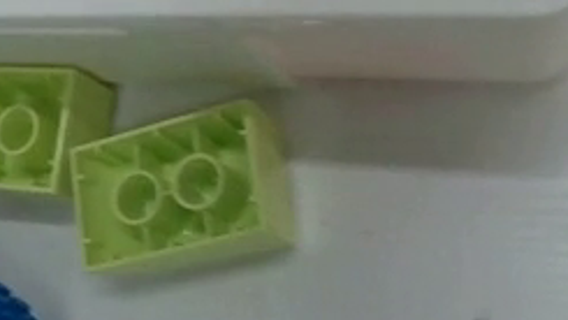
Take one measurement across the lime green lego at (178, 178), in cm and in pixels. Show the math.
Real size ≈ 3.4 cm
Edge pixels: (168, 121), (194, 262)
Size in pixels = √((194 − 168)² + (262 − 121)²) = 143 px
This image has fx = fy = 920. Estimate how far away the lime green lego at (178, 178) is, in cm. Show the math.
Distance = focal length × real size ÷ size in pixels = 920 × 3.4 ÷ 143 = 21.9 cm
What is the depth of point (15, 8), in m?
0.18
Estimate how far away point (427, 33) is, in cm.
17.3
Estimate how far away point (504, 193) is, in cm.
20.7
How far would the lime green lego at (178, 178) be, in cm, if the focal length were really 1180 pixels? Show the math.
Distance = focal length × real size ÷ size in pixels = 1180 × 3.4 ÷ 143 = 28.1 cm
